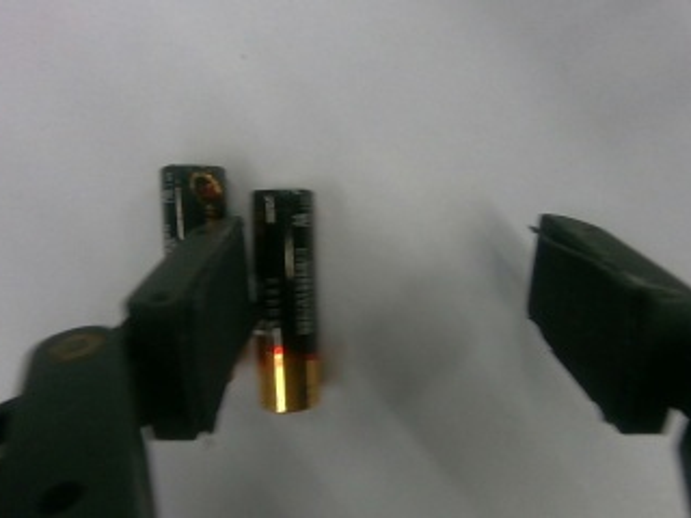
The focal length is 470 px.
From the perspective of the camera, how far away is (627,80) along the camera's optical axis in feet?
0.354

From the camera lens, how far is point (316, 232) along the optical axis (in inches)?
4.47

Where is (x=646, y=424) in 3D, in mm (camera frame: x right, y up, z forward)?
(46, -25, 71)

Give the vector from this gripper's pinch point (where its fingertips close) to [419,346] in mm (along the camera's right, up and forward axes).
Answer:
(7, -15, 4)

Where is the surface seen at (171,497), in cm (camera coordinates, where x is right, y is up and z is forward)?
(-4.5, -6.2, 12.3)

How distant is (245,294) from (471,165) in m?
0.060

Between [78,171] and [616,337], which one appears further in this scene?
[78,171]

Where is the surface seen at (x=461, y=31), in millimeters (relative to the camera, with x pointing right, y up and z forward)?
(27, 53, 107)

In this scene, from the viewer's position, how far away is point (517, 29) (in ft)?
0.351

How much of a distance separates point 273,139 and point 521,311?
0.240ft

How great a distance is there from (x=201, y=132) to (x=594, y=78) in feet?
0.306

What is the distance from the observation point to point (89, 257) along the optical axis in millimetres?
116

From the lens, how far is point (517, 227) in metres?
0.112

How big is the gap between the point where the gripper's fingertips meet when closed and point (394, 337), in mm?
14

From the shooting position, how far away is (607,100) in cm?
10.9

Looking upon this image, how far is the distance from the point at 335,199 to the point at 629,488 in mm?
106

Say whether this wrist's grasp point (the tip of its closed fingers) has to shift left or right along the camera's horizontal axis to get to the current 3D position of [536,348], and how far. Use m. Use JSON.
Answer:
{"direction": "right", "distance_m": 0.036}

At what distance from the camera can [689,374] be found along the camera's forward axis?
0.067m

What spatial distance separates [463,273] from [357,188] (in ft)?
0.107

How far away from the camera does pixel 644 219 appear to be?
0.111 m

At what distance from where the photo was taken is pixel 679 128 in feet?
0.357

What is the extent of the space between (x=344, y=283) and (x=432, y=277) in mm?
22

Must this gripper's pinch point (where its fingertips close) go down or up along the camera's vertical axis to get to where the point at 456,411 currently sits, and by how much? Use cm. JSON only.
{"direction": "down", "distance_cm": 3.2}

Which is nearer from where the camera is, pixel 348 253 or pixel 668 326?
pixel 668 326

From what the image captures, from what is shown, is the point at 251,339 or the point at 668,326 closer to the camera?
the point at 668,326
